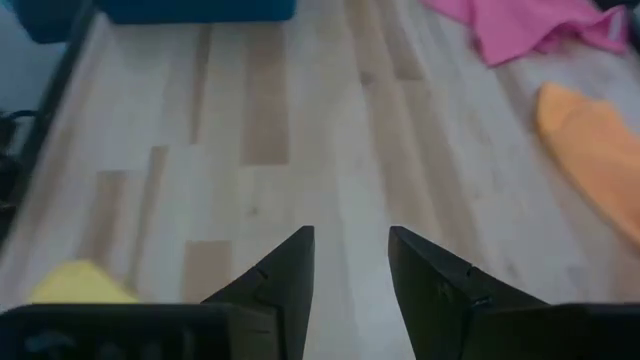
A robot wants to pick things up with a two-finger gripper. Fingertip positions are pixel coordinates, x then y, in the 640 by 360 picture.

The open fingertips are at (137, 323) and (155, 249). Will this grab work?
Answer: No

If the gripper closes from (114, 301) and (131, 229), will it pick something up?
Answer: No

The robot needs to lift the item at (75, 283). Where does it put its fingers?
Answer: [[62, 334], [96, 234]]

